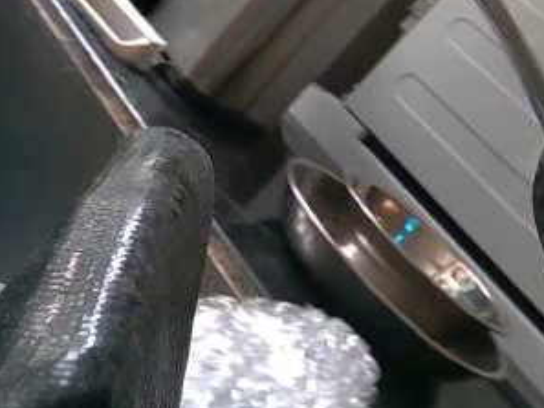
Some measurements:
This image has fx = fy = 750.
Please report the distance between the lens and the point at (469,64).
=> 72.6 centimetres.
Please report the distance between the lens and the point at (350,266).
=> 38.2 centimetres.
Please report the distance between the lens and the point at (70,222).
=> 7.5 centimetres.
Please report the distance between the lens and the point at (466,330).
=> 43.9 centimetres.
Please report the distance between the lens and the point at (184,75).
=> 51.1 centimetres.
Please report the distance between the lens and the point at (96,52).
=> 45.5 centimetres.
